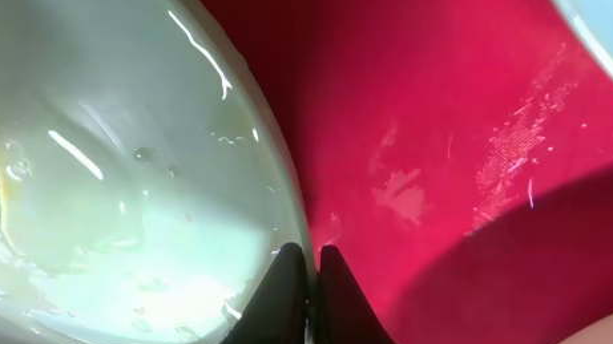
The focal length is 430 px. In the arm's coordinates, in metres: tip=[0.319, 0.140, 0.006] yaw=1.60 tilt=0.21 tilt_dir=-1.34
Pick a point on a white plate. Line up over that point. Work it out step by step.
White plate: pixel (95, 211)
Spot straight below the gripper: (320, 223)
Error right in the image ≈ -0.062 m
Error up in the image ≈ -0.004 m
Image right, in the arm's axes = (cos(yaw), sin(yaw)) = (cos(1.60), sin(1.60)) = (-0.029, 1.000)
Image up, in the arm's axes = (-sin(yaw), cos(yaw)) = (-1.000, -0.029)
Move = error right × image right + error up × image up = -0.062 × (-0.029, 1.000) + (-0.004) × (-1.000, -0.029) = (0.006, -0.062) m
Target = tip + move = (0.319, 0.140) + (0.006, -0.062) = (0.325, 0.078) m
Length of the move = √(0.006² + (-0.062)²) = 0.062 m
Lined up already (within 0.02 m)? 0.062 ≥ 0.02, so no
